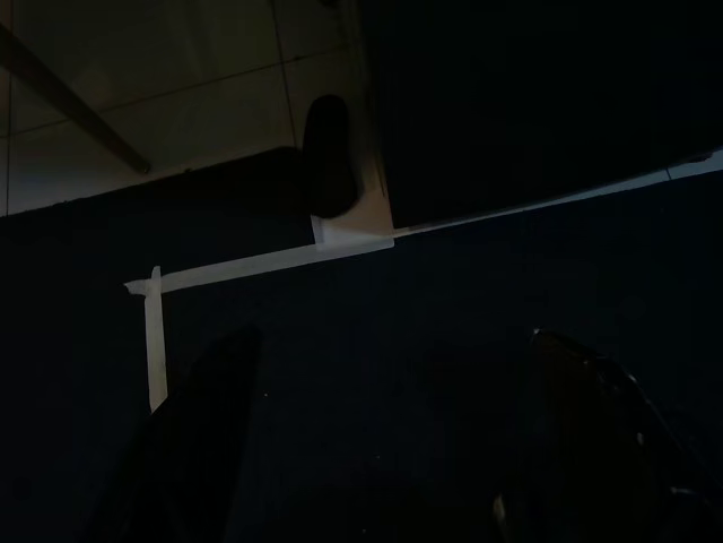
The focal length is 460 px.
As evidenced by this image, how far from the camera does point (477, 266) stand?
69.5 centimetres

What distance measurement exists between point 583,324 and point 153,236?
0.70 m

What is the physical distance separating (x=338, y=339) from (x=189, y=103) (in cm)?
52.3

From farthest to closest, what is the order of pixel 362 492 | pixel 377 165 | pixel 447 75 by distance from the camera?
1. pixel 377 165
2. pixel 362 492
3. pixel 447 75

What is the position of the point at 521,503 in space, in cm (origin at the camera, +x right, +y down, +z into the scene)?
(21.1, 31.4, 61.9)

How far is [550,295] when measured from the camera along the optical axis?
675 millimetres

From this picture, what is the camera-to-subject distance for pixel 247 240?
2.511 ft

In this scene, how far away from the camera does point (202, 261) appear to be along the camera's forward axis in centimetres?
76.6

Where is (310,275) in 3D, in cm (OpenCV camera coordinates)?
(-8.7, 0.7, 73.3)

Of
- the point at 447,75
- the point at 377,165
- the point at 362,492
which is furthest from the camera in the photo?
the point at 377,165

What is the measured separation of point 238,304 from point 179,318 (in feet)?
0.34

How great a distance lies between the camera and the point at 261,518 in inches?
26.02

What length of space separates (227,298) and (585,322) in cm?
54.6

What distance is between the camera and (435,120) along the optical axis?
1.518 feet

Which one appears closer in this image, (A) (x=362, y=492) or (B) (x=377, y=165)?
(A) (x=362, y=492)

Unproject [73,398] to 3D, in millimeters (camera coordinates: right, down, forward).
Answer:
(-470, 206, 740)

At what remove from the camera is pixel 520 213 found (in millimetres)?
711

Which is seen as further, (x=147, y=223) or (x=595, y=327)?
(x=147, y=223)

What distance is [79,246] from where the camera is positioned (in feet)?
2.62

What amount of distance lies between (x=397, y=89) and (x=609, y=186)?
1.510 ft

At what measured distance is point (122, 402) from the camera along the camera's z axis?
730 millimetres

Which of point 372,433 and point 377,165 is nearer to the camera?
point 372,433

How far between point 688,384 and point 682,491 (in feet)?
2.31
